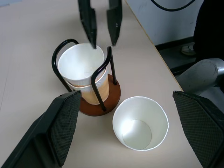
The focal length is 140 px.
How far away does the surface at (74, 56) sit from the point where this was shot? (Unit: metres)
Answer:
0.233 meters
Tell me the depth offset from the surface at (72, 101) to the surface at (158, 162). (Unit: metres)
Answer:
0.142 meters
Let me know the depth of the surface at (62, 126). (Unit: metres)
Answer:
0.071 meters
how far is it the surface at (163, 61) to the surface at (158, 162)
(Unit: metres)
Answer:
0.220 meters
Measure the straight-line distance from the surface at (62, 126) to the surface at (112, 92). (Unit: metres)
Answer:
0.227 meters
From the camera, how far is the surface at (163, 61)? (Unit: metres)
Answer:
0.334 meters
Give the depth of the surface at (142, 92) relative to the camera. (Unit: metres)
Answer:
0.300 meters
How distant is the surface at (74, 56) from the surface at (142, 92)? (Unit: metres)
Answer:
0.159 meters
